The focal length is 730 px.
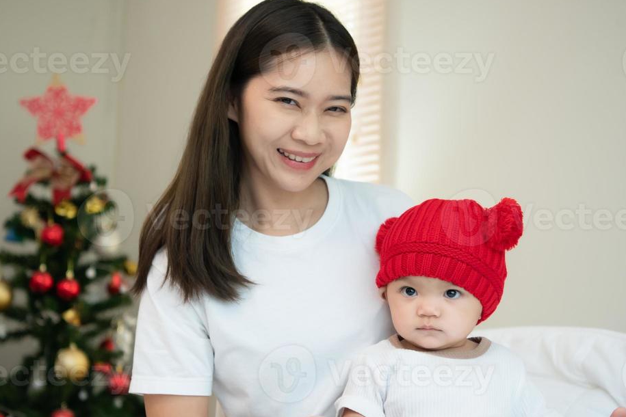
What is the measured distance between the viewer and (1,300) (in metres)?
2.79

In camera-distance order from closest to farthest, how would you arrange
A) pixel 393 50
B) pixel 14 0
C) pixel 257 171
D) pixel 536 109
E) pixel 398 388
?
pixel 398 388 → pixel 257 171 → pixel 536 109 → pixel 393 50 → pixel 14 0

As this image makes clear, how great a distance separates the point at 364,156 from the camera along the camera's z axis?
2.79 meters

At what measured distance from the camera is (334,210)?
1.41 meters

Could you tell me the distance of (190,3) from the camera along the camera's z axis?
3780 mm

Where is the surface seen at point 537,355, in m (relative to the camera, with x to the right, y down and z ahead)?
(0.52, 0.34, 1.68)

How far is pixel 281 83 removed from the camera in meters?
1.28

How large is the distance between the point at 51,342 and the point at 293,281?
1791 mm

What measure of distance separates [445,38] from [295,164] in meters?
1.39

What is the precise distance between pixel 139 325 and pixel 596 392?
950 mm

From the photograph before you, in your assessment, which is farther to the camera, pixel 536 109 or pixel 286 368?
pixel 536 109

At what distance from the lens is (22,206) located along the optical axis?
10.1 ft

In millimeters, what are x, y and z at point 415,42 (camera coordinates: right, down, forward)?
(364, -588, 2615)

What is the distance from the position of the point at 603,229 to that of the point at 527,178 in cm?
30

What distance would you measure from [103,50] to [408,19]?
2117 mm

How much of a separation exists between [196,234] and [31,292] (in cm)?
173

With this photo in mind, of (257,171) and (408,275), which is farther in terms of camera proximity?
(257,171)

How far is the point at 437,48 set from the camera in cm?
254

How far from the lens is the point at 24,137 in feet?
12.0

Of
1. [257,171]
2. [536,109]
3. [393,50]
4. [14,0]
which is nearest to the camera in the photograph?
[257,171]

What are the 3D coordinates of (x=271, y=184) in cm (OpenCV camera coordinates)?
(-8, -5, 143)

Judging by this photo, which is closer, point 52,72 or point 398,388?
point 398,388

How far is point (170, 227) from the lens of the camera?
4.40 ft
